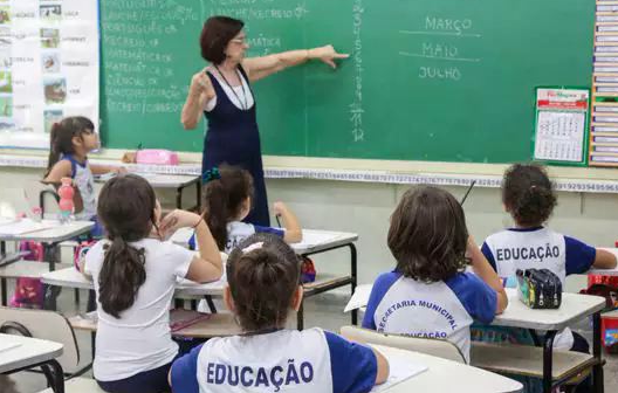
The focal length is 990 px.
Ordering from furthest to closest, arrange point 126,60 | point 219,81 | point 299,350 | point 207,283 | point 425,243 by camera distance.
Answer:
point 126,60 → point 219,81 → point 207,283 → point 425,243 → point 299,350

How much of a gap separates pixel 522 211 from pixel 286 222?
120 cm

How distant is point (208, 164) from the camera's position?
18.6 ft

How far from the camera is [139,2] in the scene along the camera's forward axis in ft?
21.6

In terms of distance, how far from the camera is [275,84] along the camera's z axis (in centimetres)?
622

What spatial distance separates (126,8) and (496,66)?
2.56 m

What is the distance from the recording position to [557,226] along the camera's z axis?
18.3 feet

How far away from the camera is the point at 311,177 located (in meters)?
6.11

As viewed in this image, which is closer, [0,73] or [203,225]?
[203,225]

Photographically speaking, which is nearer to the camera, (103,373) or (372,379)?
(372,379)

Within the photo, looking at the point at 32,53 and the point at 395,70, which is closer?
the point at 395,70

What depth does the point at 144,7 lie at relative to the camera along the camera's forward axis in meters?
6.58

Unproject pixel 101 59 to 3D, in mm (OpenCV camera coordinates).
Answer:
(-1412, -935, 6786)

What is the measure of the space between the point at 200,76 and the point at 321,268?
1.54 meters

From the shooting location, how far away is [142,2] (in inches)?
259

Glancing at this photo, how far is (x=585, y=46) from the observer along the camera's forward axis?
535 cm

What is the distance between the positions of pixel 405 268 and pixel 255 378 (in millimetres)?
795

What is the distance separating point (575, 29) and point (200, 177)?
2.46 meters

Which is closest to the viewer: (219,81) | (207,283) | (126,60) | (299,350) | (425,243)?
(299,350)

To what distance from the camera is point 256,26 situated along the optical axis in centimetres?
623

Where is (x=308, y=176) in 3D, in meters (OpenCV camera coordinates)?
(0.00, -0.13, 6.11)

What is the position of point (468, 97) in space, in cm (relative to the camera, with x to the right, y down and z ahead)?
(92, -57, 568)

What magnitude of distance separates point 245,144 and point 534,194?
242cm
